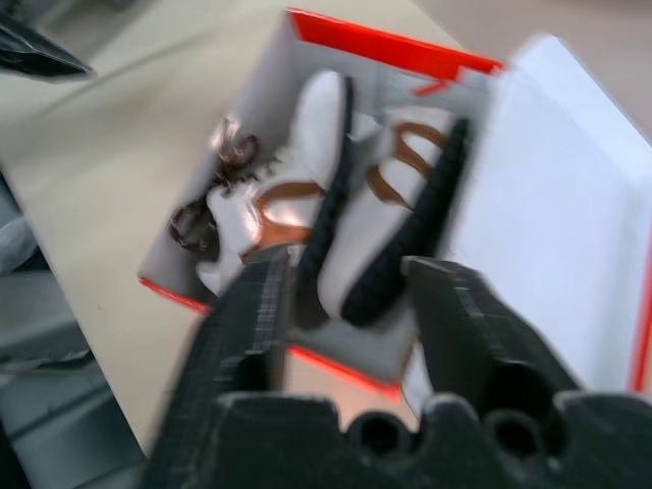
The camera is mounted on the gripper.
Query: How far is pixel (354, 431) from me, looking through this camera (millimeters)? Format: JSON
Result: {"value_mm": 58}
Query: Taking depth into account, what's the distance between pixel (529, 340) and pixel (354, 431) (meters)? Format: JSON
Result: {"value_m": 0.033}
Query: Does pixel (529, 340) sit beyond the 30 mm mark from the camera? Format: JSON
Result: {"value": true}
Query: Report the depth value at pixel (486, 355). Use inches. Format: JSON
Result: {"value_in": 2.5}
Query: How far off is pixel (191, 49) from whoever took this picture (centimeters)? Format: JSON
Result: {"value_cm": 37.9}
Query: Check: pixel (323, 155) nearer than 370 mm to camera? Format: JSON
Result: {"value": true}
